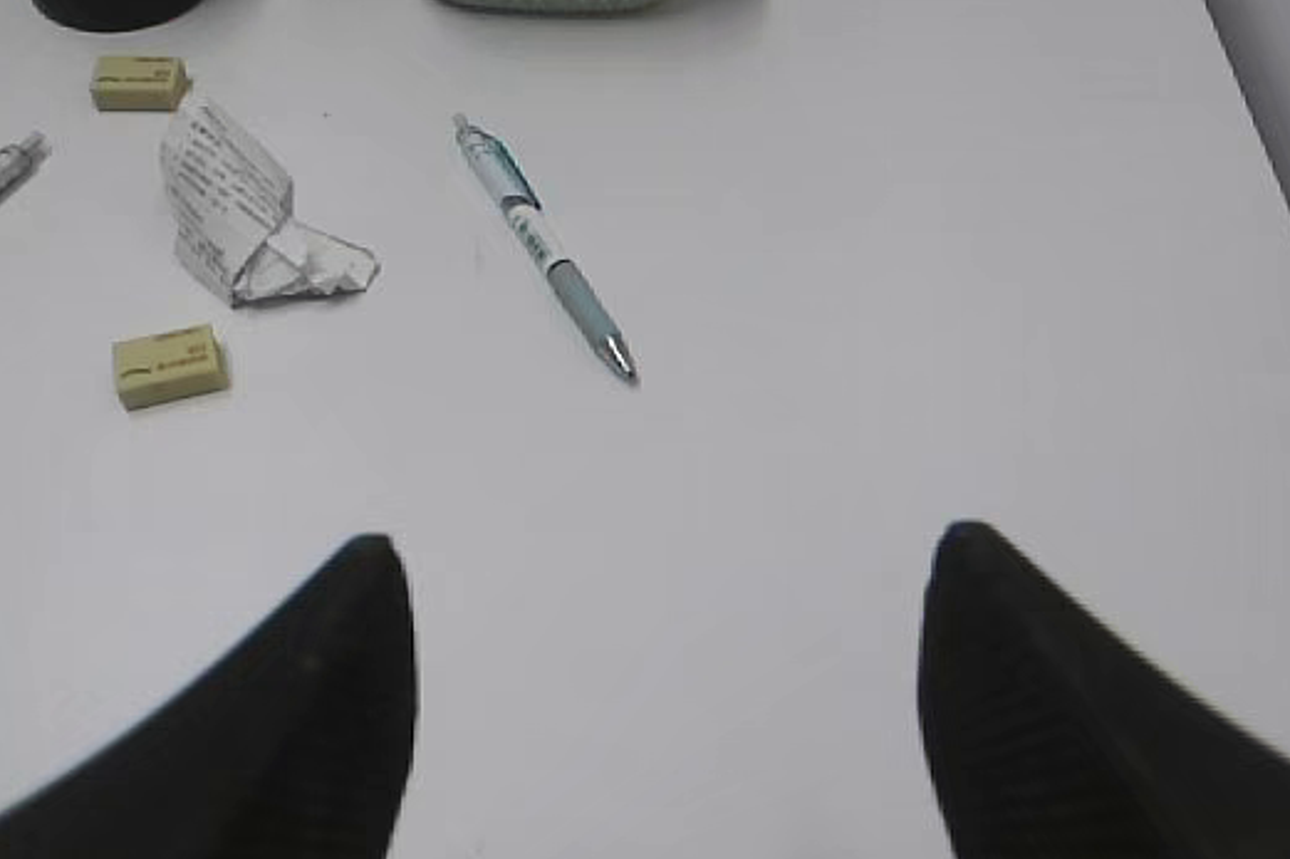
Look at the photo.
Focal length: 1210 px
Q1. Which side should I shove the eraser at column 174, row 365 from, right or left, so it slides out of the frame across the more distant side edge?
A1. left

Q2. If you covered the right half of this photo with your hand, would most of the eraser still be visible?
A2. yes

